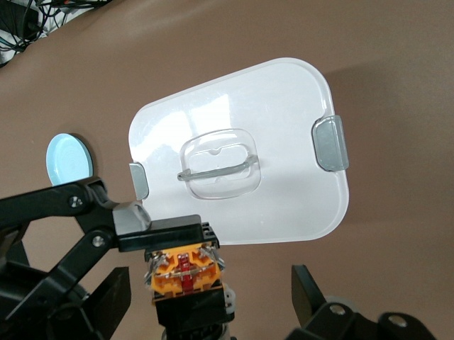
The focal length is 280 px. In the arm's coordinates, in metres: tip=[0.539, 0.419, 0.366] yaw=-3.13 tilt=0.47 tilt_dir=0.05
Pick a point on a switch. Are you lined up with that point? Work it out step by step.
Switch: at (182, 273)
Going straight down, the gripper lands at: (210, 270)
Error right in the picture ≈ -0.012 m
Error up in the picture ≈ 0.001 m
Picture right, in the arm's axes = (cos(yaw), sin(yaw)) = (cos(-3.13), sin(-3.13)) = (-1.000, -0.012)
Picture up, in the arm's axes = (-sin(yaw), cos(yaw)) = (0.012, -1.000)
Move = error right × picture right + error up × picture up = -0.012 × (-1.000, -0.012) + 0.001 × (0.012, -1.000) = (0.012, -0.001) m
Target = tip + move = (0.539, 0.419) + (0.012, -0.001) = (0.551, 0.418) m
Distance to move = √(0.012² + (-0.001)²) = 0.012 m
Lined up (within 0.02 m)? 0.012 < 0.02, so yes
